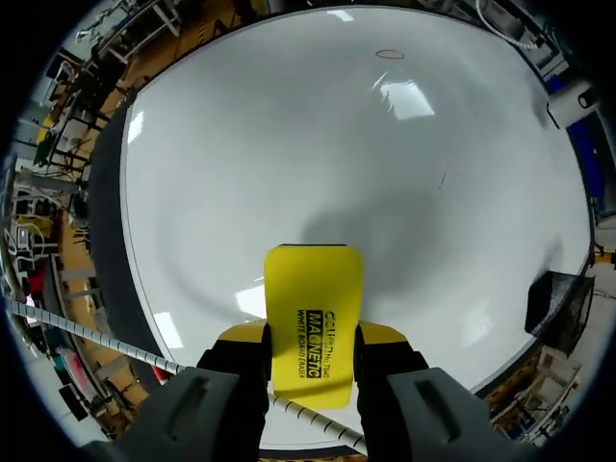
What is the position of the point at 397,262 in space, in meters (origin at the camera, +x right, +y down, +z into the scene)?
(0.067, 0.021, 0.150)

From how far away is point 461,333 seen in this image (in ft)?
0.470

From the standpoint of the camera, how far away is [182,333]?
0.544 feet

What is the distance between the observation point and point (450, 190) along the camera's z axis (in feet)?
0.481

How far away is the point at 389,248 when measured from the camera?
151 millimetres

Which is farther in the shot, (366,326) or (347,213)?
(347,213)

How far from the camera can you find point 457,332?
144mm

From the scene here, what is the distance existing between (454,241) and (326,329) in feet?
0.445

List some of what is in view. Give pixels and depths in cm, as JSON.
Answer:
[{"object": "eraser", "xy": [315, 290], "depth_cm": 9.2}]

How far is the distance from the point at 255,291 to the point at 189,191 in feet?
0.373

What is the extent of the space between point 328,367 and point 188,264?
152 mm

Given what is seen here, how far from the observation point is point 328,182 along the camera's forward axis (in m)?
0.155

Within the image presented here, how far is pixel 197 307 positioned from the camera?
0.164 meters

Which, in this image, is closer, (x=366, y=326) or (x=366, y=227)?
(x=366, y=326)

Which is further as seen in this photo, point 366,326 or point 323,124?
point 323,124

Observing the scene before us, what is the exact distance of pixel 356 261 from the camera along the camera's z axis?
0.093 m

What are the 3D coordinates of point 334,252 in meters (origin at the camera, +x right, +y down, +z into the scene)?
(0.010, 0.008, 0.093)

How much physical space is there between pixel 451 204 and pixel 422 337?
12.1cm
